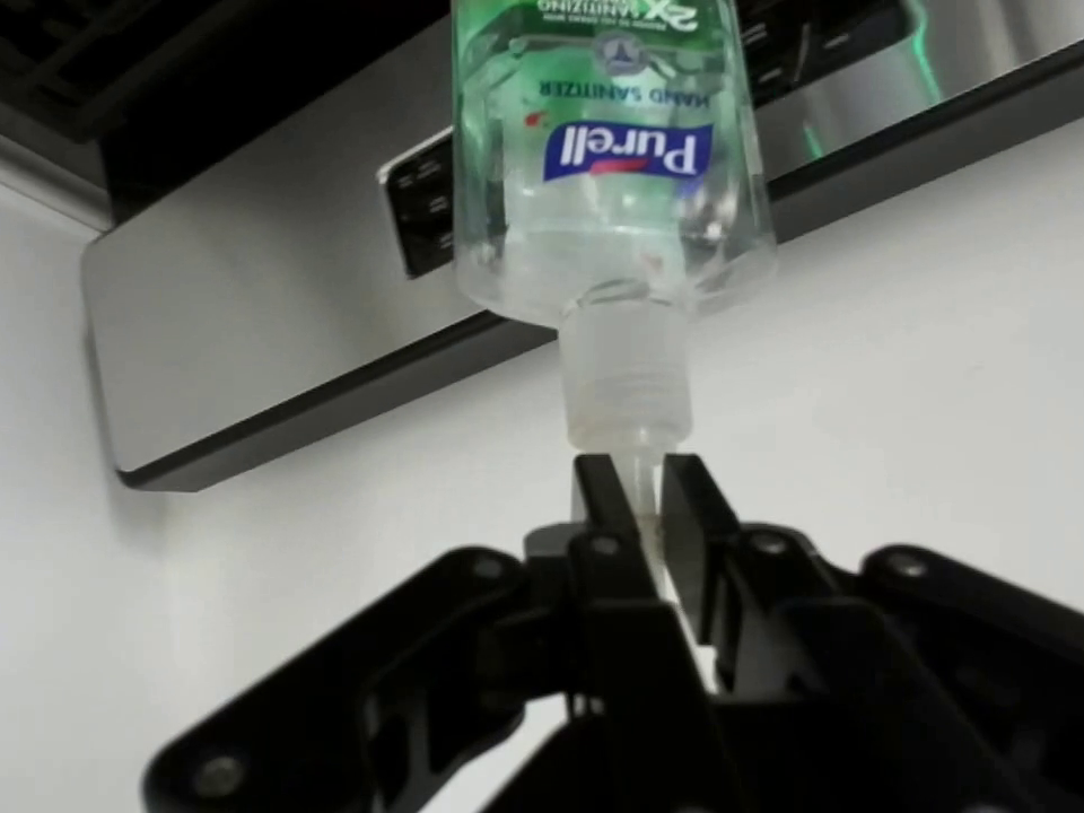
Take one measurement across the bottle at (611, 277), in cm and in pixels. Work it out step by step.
Actual span ≈ 7.1 cm
Endpoints: (457, 277), (765, 277)
Span in pixels = 765 − 457 = 308 px
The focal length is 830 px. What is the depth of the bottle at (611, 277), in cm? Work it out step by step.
Distance from the camera = focal length × actual span ÷ span in pixels = 830 × 7.1 ÷ 308 = 19.1 cm
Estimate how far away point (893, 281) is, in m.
0.43
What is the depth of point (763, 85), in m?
0.38
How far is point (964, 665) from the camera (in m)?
0.11
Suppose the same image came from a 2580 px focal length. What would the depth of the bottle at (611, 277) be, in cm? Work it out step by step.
Distance from the camera = focal length × actual span ÷ span in pixels = 2580 × 7.1 ÷ 308 = 59.5 cm
